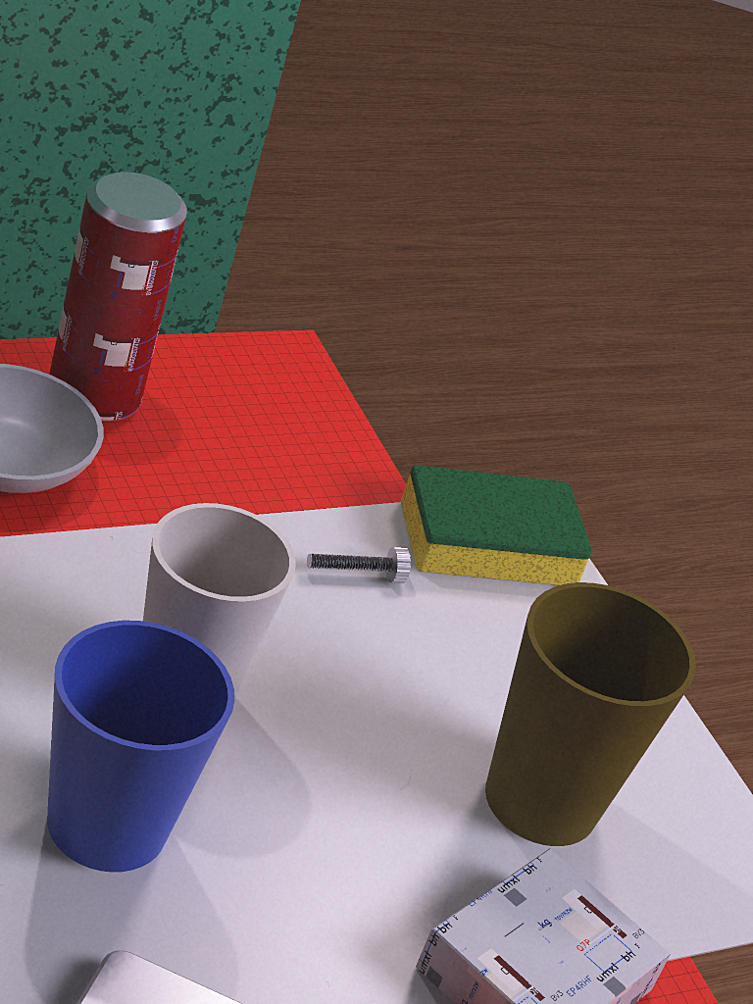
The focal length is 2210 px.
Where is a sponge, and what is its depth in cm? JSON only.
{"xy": [494, 526], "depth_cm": 118.9}
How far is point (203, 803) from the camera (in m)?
1.016
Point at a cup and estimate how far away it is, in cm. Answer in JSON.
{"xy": [220, 567], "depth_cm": 105.1}
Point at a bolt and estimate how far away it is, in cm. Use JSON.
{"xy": [389, 564], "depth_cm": 116.5}
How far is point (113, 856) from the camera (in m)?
0.962
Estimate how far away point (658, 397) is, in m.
2.677
